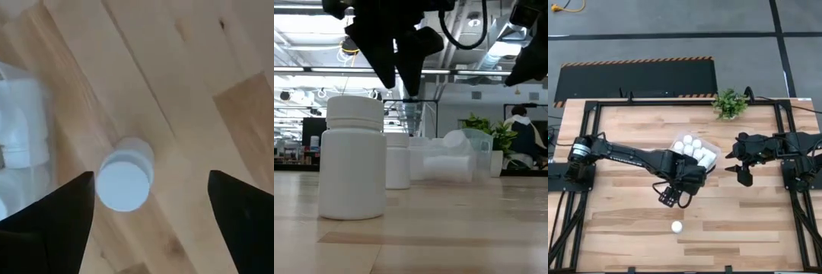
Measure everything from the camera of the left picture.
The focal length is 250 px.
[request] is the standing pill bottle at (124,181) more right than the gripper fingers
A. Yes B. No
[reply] B
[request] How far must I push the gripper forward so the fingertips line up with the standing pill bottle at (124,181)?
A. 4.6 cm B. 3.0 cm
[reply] A
